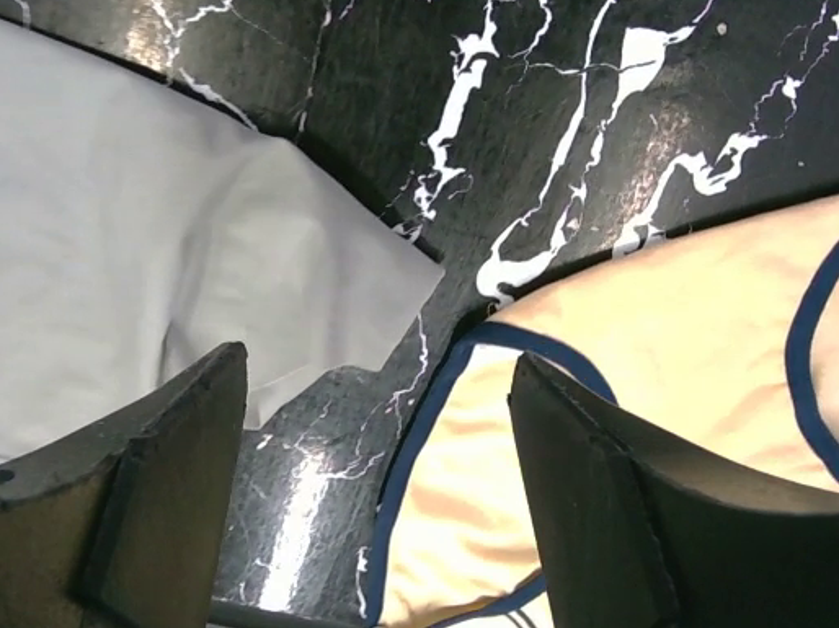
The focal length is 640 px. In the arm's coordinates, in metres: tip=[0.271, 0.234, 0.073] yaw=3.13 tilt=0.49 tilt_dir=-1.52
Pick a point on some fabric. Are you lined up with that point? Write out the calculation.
Fabric: pixel (72, 227)
Where the gripper would land: (382, 267)
Offset right in the picture ~ -0.099 m
Offset up in the picture ~ 0.014 m
Picture right, in the arm's axes = (cos(yaw), sin(yaw)) = (cos(3.13), sin(3.13)) = (-1.000, 0.012)
Picture up, in the arm's axes = (-sin(yaw), cos(yaw)) = (-0.012, -1.000)
Move = offset right * picture right + offset up * picture up = -0.099 * (-1.000, 0.012) + 0.014 * (-0.012, -1.000) = (0.099, -0.015) m
Target = tip + move = (0.271, 0.234) + (0.099, -0.015) = (0.370, 0.219) m
Distance to move = sqrt(0.099**2 + (-0.015)**2) = 0.100 m
Lined up (within 0.02 m)? 0.100 >= 0.02, so no
